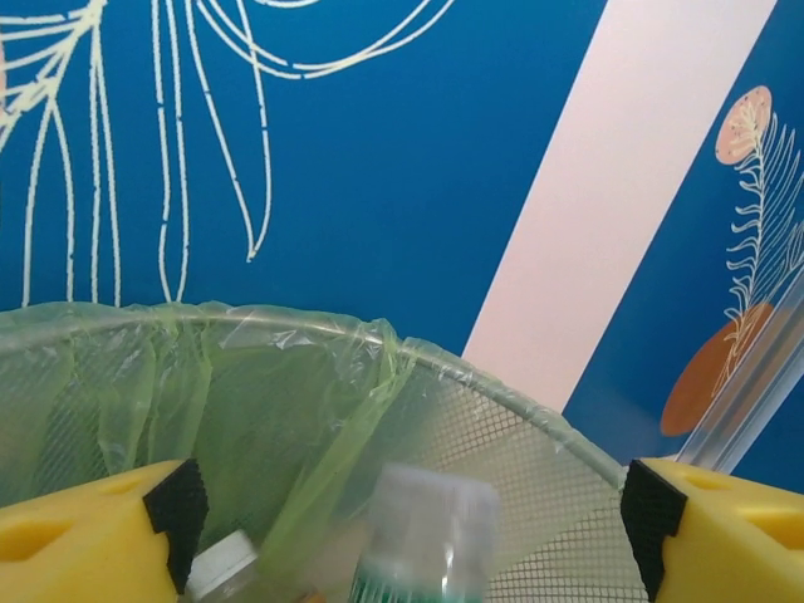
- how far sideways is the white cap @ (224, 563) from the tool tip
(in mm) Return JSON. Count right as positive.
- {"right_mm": -86}
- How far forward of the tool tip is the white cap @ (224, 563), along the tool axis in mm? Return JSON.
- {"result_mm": 85}
